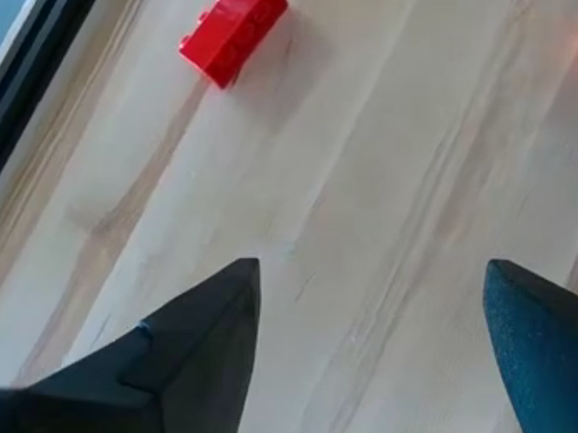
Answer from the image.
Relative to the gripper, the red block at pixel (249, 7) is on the left.
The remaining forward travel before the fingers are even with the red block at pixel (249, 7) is 20.4 cm.
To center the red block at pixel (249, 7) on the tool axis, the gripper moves 5.5 cm to the left and 5.1 cm up.
